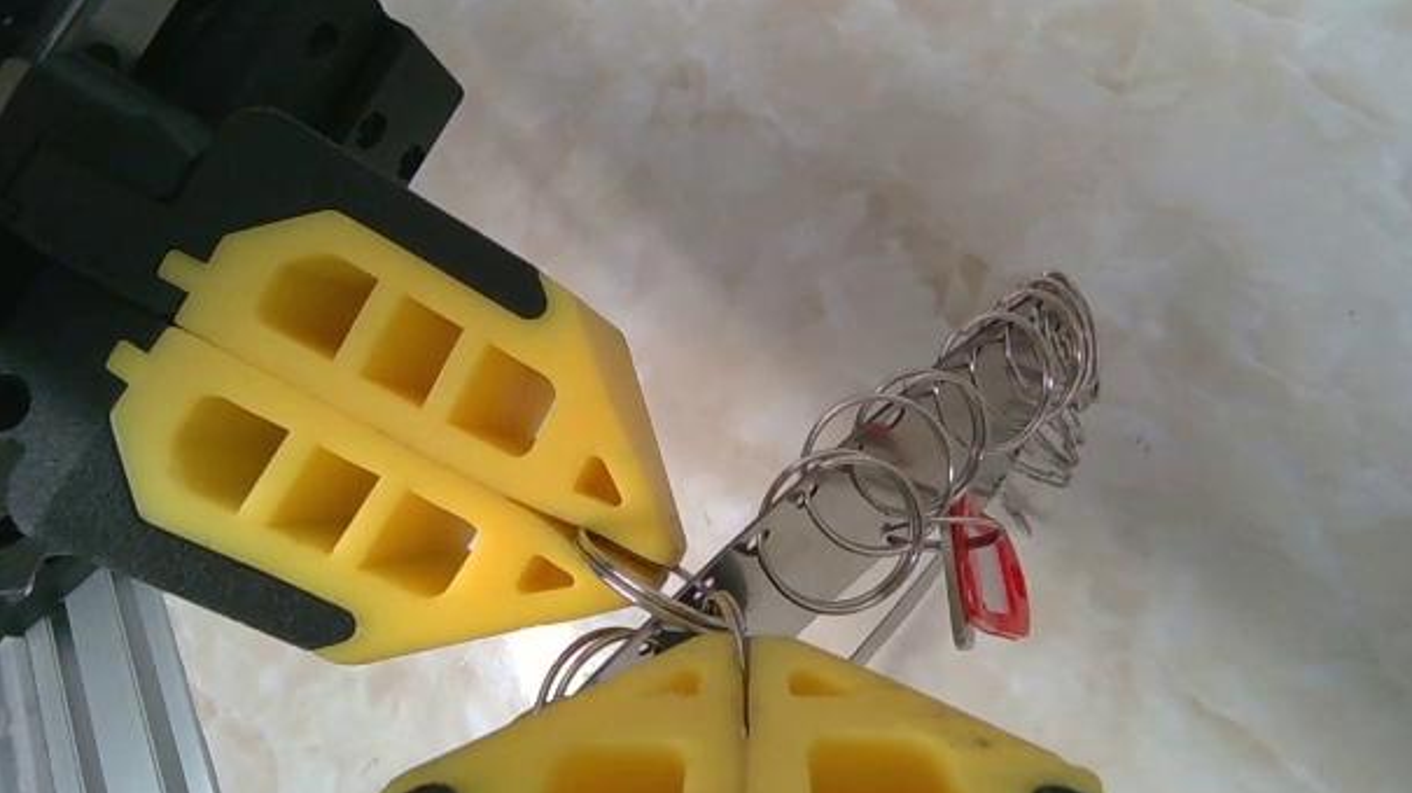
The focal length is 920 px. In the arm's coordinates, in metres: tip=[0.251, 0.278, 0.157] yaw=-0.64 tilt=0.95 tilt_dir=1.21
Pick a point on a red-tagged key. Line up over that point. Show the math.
Red-tagged key: at (986, 563)
Spot straight below the gripper: (968, 737)
Gap right in the image ≈ 0.018 m
Gap up in the image ≈ 0.022 m
Image right, in the arm's axes = (cos(yaw), sin(yaw)) = (cos(-0.64), sin(-0.64)) = (0.802, -0.597)
Image up, in the arm's axes = (-sin(yaw), cos(yaw)) = (0.597, 0.802)
Move = gap right * image right + gap up * image up = 0.018 * (0.802, -0.597) + 0.022 * (0.597, 0.802) = (0.028, 0.007) m
Target = tip + move = (0.251, 0.278) + (0.028, 0.007) = (0.279, 0.285) m
Length of the move = sqrt(0.028^2 + 0.007^2) = 0.029 m
Lined up already (within 0.02 m)? 0.029 >= 0.02, so no
